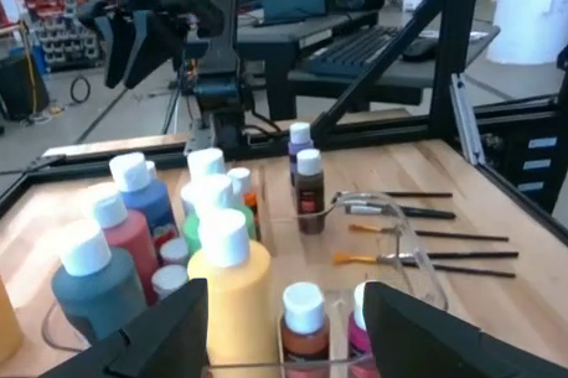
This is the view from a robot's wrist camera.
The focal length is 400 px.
1. Of the white cap at (303, 298) and the blue bottle at (143, 191), which one is farther from the camera?
the blue bottle
2. Does a 4.8 centimetres opening suffice to grasp the white cap at (303, 298) across its width?
yes
3. Which of these is closer to the viewer: the yellow bottle at (231, 262) or the small brown bottle at (309, 181)?
the yellow bottle
